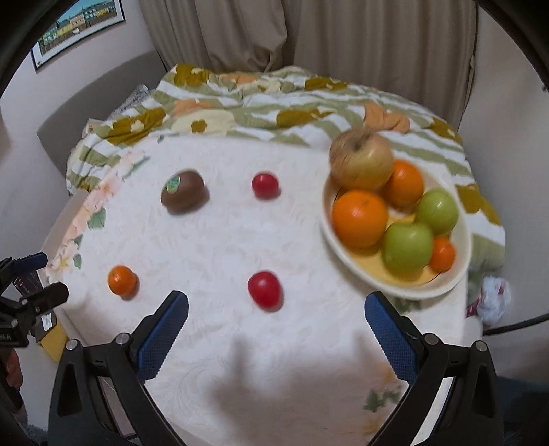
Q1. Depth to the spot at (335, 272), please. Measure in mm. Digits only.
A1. 203

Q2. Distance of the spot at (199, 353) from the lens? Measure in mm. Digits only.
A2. 169

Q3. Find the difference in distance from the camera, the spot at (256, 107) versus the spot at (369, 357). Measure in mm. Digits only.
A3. 589

